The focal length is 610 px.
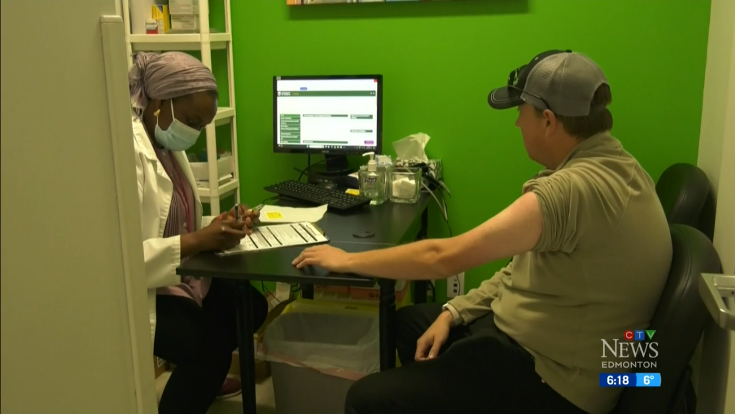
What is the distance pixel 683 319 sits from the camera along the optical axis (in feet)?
4.28

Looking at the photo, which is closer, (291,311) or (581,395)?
(581,395)

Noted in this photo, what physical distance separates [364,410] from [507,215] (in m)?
0.60

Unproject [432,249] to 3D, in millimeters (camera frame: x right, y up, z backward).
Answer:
(163, -105, -1502)

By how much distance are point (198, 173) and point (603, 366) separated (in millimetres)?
1889

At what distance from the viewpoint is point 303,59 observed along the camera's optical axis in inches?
108

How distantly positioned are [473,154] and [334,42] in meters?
0.79

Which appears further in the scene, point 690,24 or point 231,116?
point 231,116

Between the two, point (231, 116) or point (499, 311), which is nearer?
point (499, 311)

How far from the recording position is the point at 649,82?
2.42m

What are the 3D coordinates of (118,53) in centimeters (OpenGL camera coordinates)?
(-34, 21, -84)

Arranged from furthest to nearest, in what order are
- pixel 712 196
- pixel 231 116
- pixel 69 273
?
pixel 231 116 → pixel 712 196 → pixel 69 273

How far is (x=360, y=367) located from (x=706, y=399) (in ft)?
3.35

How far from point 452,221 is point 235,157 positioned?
42.2 inches

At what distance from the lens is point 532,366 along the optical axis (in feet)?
4.81

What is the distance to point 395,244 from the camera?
183 cm

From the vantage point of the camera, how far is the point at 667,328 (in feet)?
4.34

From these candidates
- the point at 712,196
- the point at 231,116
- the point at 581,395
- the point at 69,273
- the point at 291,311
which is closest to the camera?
the point at 69,273

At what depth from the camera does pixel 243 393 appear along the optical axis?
6.33ft

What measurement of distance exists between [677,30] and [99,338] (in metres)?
2.34

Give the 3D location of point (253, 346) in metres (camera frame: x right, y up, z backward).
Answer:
(-0.36, -0.44, -1.94)

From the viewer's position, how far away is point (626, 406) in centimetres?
141

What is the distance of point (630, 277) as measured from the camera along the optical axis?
1390mm
